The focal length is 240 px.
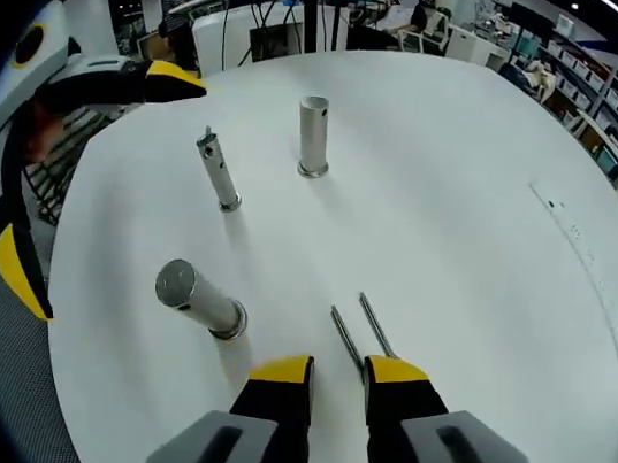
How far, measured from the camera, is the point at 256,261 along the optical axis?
0.157 m

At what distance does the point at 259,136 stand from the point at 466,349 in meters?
0.257

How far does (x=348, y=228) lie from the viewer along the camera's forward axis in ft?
0.558

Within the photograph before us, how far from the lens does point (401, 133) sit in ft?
0.777

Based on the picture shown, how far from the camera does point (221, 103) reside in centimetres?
28.2

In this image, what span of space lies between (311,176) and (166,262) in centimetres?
13.2

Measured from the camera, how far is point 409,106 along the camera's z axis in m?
0.277

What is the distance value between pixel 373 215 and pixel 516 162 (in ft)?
0.813

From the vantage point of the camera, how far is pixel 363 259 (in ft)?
0.515

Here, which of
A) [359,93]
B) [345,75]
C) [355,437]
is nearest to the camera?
[355,437]

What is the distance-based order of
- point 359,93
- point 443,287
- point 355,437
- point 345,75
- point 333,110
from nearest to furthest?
point 355,437, point 443,287, point 333,110, point 359,93, point 345,75

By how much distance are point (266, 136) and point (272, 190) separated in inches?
3.06

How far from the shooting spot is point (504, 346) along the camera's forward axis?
116 millimetres

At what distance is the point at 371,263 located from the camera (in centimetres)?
15.5

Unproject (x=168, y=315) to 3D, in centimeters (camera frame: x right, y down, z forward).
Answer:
(-9.5, 5.4, 13.6)

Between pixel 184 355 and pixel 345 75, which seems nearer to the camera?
pixel 184 355

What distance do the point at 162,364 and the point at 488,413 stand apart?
8.51 inches

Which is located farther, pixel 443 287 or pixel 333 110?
pixel 333 110

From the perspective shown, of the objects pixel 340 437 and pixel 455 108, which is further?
pixel 455 108

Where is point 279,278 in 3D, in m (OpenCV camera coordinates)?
(-0.019, 0.029, 0.150)

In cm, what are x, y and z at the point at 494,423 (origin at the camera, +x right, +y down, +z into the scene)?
(12.2, 12.6, 8.6)

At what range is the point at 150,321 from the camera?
0.437 ft

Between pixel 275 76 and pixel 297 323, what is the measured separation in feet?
1.185
